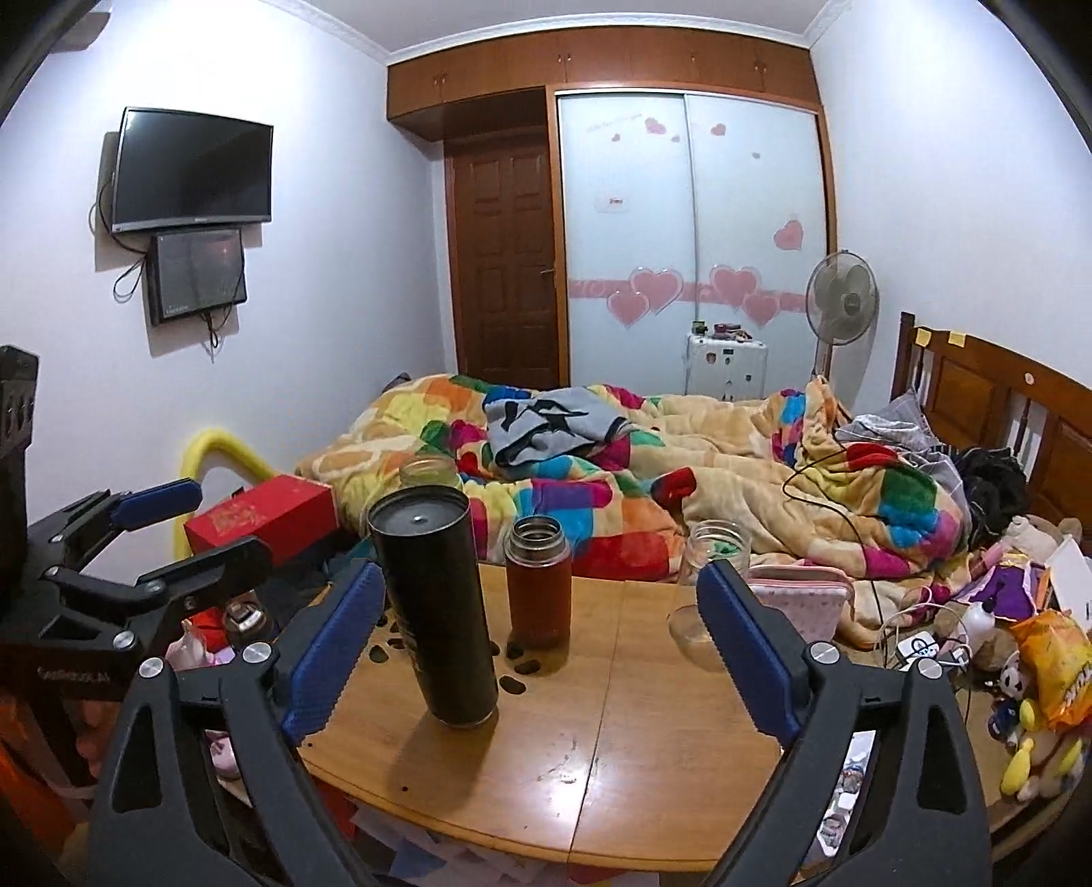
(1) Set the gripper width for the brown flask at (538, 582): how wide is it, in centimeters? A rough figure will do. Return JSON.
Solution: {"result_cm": 6}
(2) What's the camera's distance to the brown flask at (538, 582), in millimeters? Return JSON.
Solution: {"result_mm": 361}
